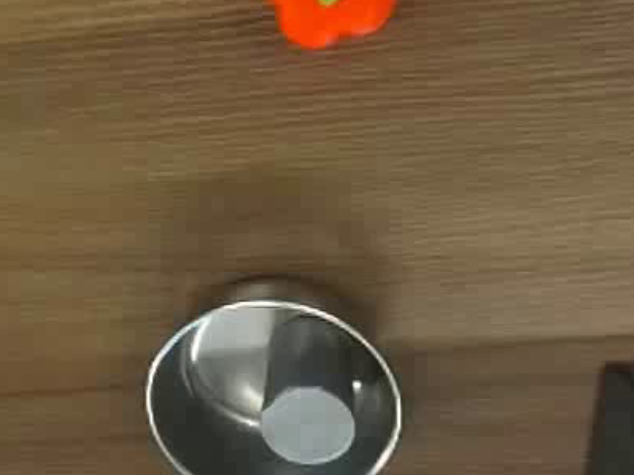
Q1. Find the depth of the seemingly upright grey cylinder @ (x=305, y=424). [cm] Just the number.
A1. 54.4

Q2. How much is the distance from the point at (x=585, y=413) to the seemingly upright grey cylinder @ (x=305, y=424)? [cm] Just the number.
A2. 15.4

Q3. If I'm looking through this camera, how far away is the point at (x=585, y=413)? [cm] Just the number.
A3. 61.6

